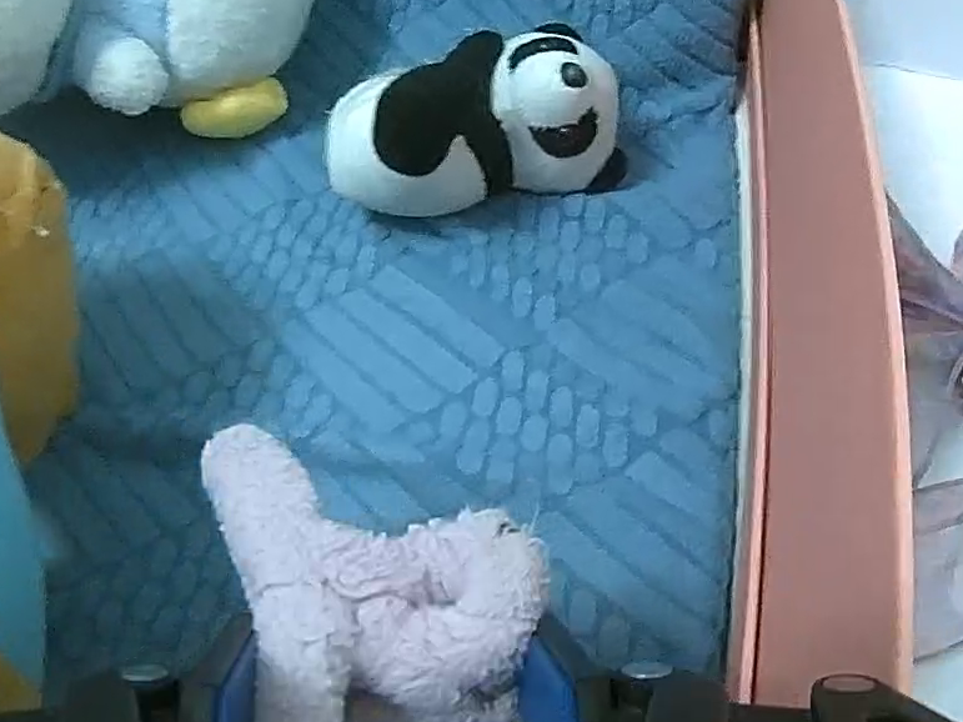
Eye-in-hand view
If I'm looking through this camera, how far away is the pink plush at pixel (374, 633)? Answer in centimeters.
12.7 cm
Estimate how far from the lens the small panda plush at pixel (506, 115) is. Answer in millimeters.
286 mm
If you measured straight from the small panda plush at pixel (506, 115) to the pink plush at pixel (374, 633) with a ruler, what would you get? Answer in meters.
0.210 m
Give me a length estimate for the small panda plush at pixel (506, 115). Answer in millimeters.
96 mm
